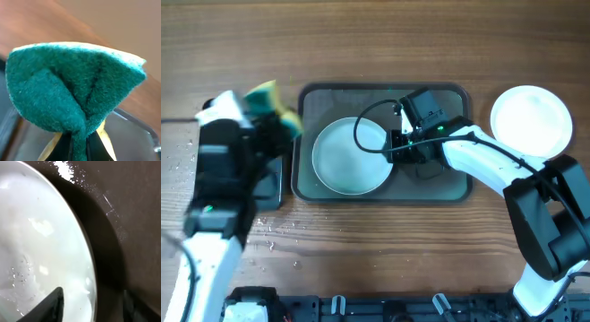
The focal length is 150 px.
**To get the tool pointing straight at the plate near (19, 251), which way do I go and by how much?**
0.070m to the left, 0.006m up.

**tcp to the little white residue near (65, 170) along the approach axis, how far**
0.049m.

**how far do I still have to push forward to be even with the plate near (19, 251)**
0.047m.

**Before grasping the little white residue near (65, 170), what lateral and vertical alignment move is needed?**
0.021m to the left, 0.074m up.

